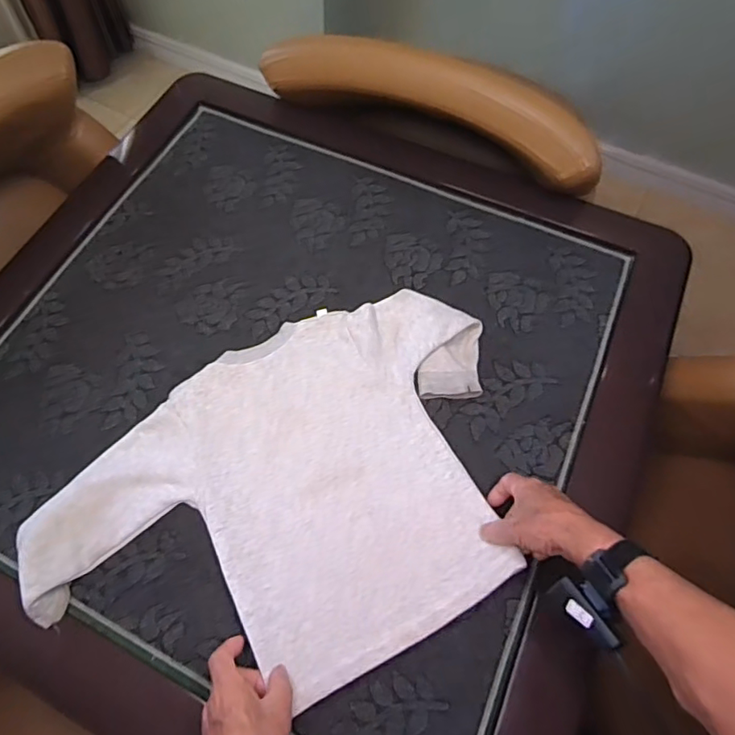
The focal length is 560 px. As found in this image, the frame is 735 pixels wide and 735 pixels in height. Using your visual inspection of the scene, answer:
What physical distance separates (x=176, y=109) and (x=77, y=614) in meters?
0.86

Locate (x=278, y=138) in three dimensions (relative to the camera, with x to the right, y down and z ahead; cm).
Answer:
(-16.3, -41.0, 96.8)

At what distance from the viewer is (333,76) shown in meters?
0.89

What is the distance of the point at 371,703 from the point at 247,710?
161 mm

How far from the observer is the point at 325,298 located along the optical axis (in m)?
0.83

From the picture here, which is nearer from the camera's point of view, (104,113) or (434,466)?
(434,466)

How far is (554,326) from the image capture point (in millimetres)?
830

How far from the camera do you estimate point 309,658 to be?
60.0 centimetres

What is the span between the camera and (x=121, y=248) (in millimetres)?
850

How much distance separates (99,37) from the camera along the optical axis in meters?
2.03

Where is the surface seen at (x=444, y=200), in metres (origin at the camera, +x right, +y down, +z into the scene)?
(0.122, -0.275, 0.911)

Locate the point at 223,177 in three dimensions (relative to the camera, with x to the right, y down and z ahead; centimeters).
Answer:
(-25.2, -32.9, 92.8)

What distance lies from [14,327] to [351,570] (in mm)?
600

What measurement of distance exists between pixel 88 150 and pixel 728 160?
1782 millimetres

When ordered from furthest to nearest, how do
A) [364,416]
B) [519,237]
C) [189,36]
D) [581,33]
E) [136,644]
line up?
[189,36], [581,33], [519,237], [364,416], [136,644]

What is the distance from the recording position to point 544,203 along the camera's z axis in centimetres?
98.0

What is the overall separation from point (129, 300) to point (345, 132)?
51.4cm

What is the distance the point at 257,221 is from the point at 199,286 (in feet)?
0.51

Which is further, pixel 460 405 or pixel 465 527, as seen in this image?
pixel 460 405

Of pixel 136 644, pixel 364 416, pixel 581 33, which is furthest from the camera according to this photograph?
pixel 581 33

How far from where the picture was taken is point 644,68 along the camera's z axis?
165.0cm

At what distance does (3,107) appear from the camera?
2.508 ft

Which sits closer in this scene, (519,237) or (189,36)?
(519,237)
